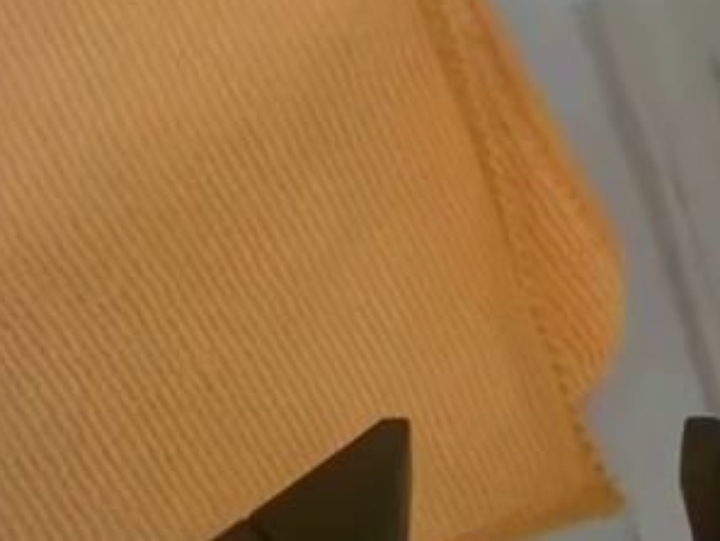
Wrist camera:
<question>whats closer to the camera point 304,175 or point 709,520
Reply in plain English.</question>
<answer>Point 709,520 is closest.</answer>
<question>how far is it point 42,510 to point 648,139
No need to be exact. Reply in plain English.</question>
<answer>The distance is about 14cm.</answer>
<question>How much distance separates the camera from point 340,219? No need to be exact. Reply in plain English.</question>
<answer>Roughly 15cm.</answer>
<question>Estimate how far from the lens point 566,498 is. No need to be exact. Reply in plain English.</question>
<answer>I'd say 16cm.</answer>
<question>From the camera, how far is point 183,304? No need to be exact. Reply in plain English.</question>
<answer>I'd say 15cm.</answer>
